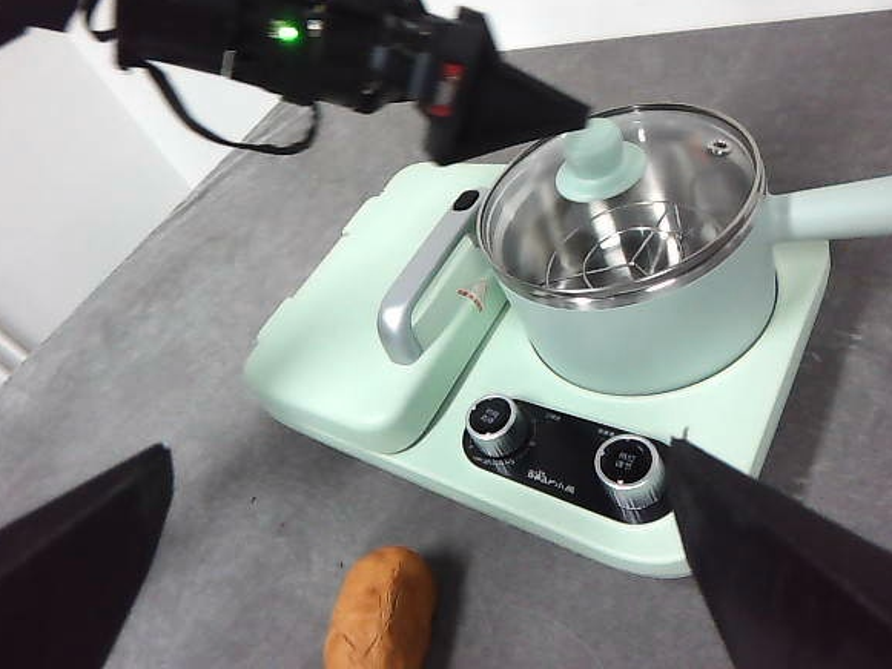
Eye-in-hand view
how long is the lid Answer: 153mm
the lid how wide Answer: 95mm
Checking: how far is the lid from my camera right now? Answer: 383mm
